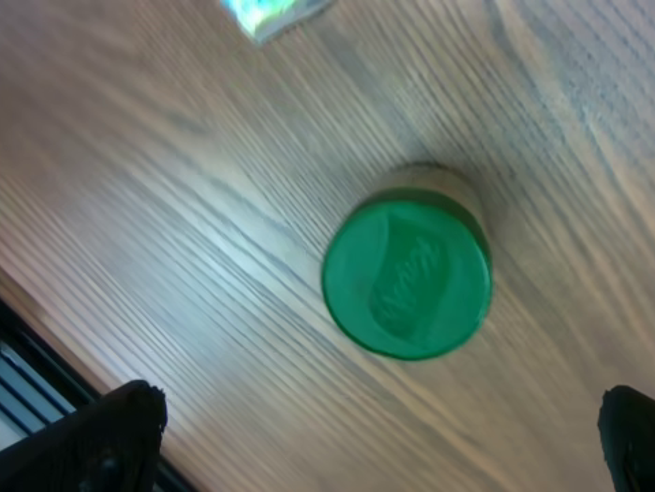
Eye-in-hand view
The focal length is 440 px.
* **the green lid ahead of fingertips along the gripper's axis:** 7.3 cm
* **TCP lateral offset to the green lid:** Right 0.6 cm
